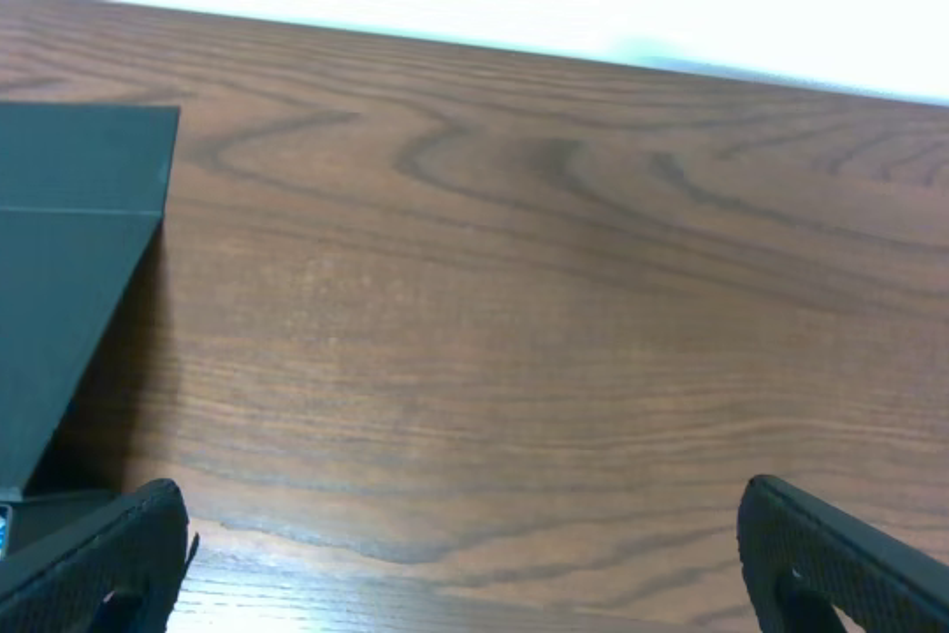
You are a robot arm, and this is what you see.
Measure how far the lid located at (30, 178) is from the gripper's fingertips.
~402 mm.
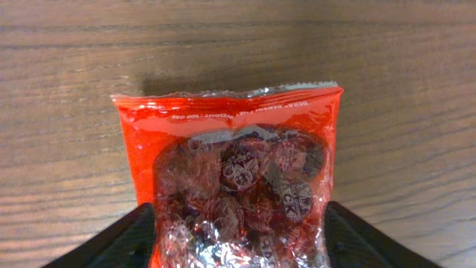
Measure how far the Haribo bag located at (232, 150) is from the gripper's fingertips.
~29 mm.
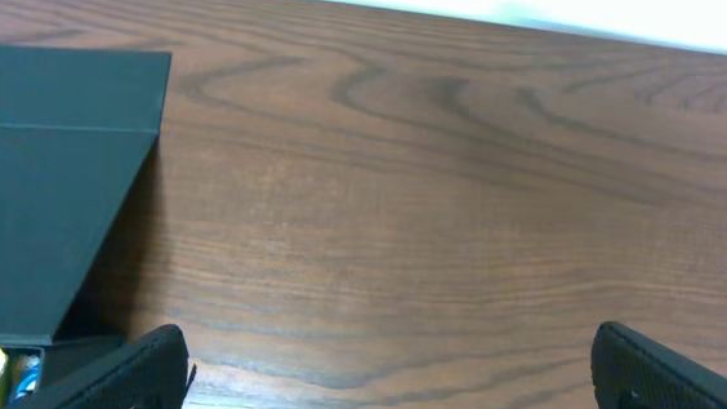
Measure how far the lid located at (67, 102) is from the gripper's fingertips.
~402 mm.
